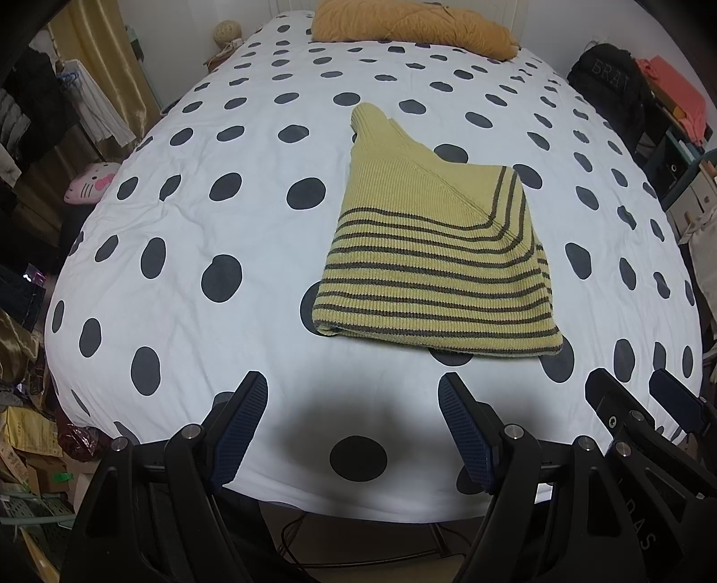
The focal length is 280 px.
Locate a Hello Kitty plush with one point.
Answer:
(88,182)

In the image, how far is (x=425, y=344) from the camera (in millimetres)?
286

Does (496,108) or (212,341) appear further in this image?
(496,108)

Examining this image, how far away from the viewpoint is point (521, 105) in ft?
1.68

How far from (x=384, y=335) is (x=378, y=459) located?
0.14m

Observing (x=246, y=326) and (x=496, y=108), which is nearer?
(x=246, y=326)

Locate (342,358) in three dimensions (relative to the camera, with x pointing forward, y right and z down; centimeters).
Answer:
(28.9, -1.3, 6.2)

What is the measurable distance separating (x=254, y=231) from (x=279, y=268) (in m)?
0.07

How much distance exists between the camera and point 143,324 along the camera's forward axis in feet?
0.97

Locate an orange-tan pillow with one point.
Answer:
(412, 25)

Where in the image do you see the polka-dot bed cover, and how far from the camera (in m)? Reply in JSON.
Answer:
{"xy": [201, 215], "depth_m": 0.364}

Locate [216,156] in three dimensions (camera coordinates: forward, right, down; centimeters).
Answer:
(41.8, -26.0, -27.1)

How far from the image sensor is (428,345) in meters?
0.29

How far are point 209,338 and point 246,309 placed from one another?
0.195 ft

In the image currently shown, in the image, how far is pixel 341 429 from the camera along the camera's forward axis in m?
0.27

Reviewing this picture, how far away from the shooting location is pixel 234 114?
0.48m

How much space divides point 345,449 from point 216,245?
309 millimetres

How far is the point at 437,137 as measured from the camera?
1.398 feet

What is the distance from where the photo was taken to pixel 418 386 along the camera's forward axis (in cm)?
27.9

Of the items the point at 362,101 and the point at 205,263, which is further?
the point at 362,101
